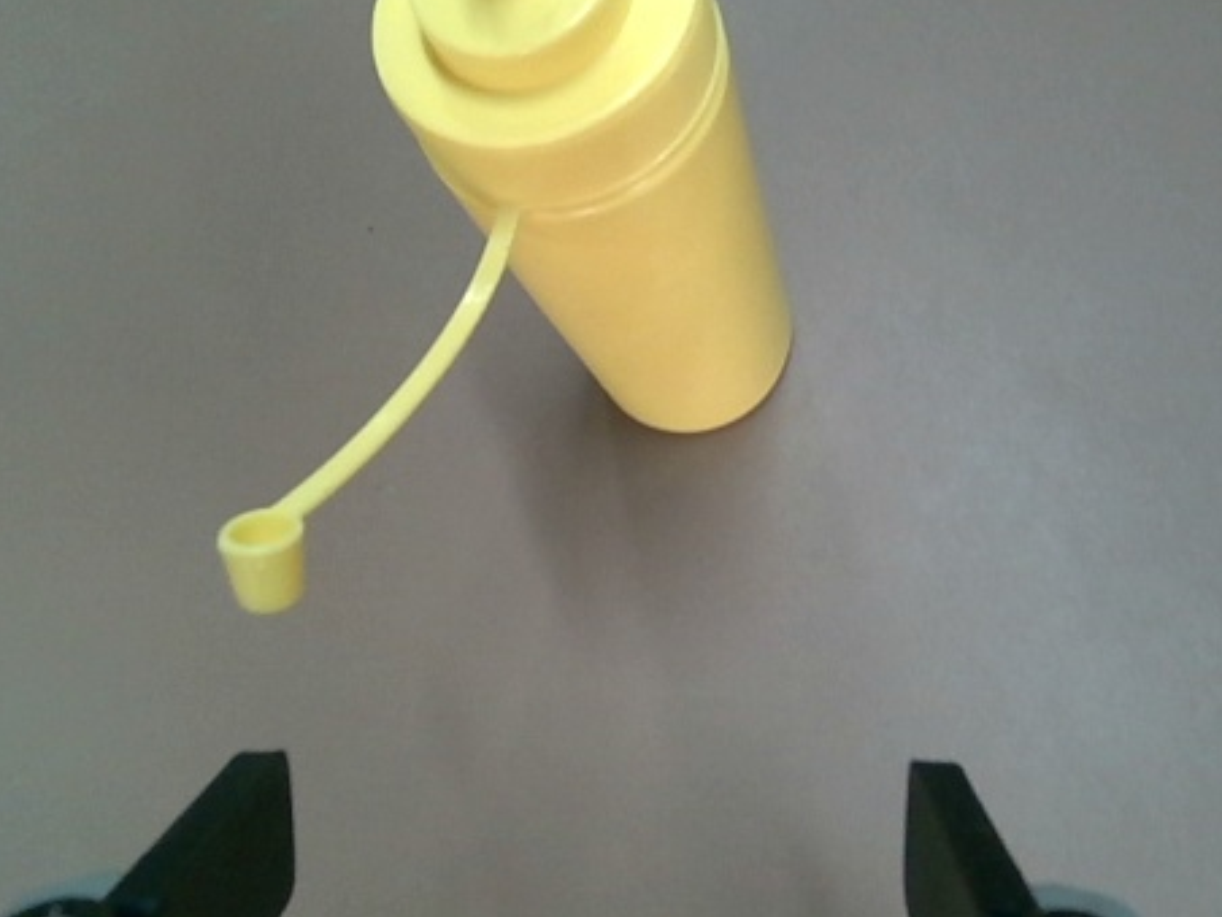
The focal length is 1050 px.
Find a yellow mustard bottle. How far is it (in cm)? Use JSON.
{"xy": [552, 50], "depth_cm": 17.0}
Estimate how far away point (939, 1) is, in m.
0.357
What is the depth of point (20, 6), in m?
0.444
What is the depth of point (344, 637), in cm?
32.7
